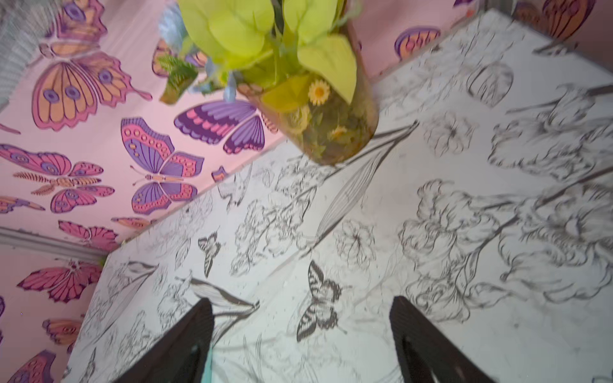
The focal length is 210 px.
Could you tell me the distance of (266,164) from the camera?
45.5cm

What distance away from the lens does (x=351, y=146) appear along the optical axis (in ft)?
1.079

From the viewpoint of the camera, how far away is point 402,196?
27.3 cm

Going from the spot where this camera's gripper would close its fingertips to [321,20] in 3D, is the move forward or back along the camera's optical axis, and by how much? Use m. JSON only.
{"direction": "forward", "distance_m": 0.047}

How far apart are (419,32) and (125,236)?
0.946 metres

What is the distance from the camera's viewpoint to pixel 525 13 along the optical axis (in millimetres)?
289

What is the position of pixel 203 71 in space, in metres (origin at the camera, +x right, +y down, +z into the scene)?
(-0.117, -0.129, 0.258)

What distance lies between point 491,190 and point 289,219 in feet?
0.853

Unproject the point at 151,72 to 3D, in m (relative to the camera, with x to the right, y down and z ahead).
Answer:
(-0.256, -0.182, 0.367)

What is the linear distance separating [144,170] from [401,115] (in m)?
0.568

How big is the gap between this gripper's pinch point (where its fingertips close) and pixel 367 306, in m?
0.181

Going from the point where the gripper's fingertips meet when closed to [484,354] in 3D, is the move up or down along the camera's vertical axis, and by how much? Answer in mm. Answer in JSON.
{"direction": "down", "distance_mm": 80}

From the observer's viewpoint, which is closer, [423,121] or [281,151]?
[423,121]

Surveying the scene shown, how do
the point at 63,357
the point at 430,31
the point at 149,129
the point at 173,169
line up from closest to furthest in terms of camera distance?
the point at 430,31 < the point at 149,129 < the point at 173,169 < the point at 63,357

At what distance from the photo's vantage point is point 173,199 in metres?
0.608

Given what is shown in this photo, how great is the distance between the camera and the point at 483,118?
0.260 meters

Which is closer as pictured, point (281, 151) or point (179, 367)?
point (179, 367)

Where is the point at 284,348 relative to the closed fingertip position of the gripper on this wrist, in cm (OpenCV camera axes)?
(-2.1, 13.9, 17.7)

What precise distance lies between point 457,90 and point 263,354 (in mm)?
422

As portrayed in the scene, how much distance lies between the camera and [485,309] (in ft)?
0.629

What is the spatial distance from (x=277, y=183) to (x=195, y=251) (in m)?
0.232

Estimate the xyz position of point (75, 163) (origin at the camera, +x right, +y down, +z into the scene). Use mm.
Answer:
(-506, -49, 482)

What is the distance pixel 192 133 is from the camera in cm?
46.3

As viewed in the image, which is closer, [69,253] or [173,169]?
[173,169]

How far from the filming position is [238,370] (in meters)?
0.292

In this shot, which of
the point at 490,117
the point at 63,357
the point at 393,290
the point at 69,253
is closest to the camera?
the point at 393,290

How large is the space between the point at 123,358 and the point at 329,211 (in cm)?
51.3
